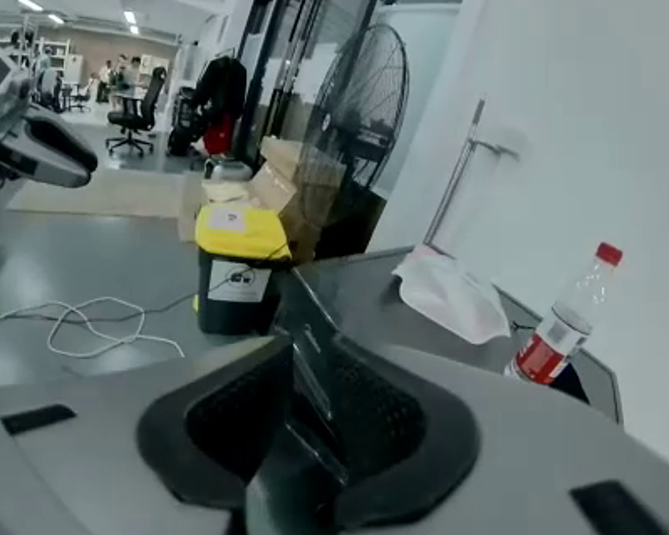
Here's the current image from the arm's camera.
> In terms of distance from the camera, does the yellow-lidded bin at [238, 249] exceed the white cloth at [456, 296]? Format: JSON
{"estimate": true}
> distance pixel [178, 354] and the white cloth at [456, 296]
Measure in mm. Roughly is fine. Format: JSON
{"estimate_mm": 1157}
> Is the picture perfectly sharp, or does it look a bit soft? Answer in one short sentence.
The picture looks a bit soft, especially in the background.
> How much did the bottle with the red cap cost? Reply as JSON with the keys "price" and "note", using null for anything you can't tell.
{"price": null, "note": "The photo can't show what the bottle cost."}
> What distance is pixel [254, 156] from the camera at? Measure in mm. Roughly is fine. Format: JSON
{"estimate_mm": 2754}
> how far away is pixel [217, 27] from the camera in this shot
Measure in mm. Roughly is fine. Format: JSON
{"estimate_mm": 2999}
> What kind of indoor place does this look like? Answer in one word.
Office
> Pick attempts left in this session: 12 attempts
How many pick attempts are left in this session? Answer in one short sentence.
There are 12 attempts left in this session.
